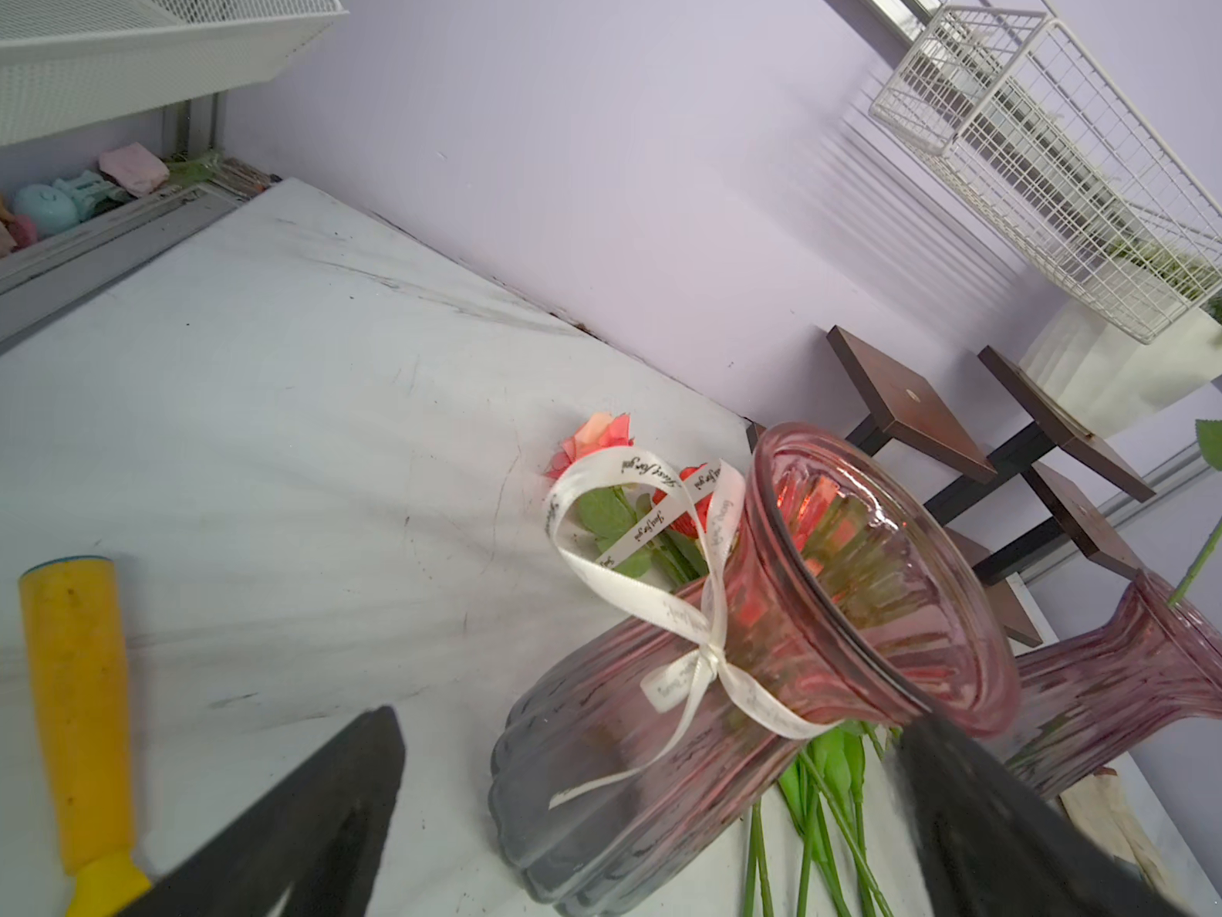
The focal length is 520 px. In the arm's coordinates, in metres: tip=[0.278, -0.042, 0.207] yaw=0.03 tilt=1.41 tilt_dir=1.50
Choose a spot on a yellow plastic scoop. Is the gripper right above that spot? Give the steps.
Yellow plastic scoop: pixel (70, 593)
Spot straight below the gripper: below the picture
Error right in the picture ≈ -0.154 m
Error up in the picture ≈ 0.078 m
Picture right, in the arm's axes = (cos(yaw), sin(yaw)) = (cos(0.03), sin(0.03)) = (1.000, 0.030)
Picture up, in the arm's axes = (-sin(yaw), cos(yaw)) = (-0.030, 1.000)
Move = error right * picture right + error up * picture up = -0.154 * (1.000, 0.030) + 0.078 * (-0.030, 1.000) = (-0.156, 0.073) m
Target = tip + move = (0.278, -0.042) + (-0.156, 0.073) = (0.122, 0.031) m
Length of the move = sqrt((-0.156)^2 + 0.073^2) = 0.172 m
Lined up (within 0.02 m)? 0.172 >= 0.02, so no
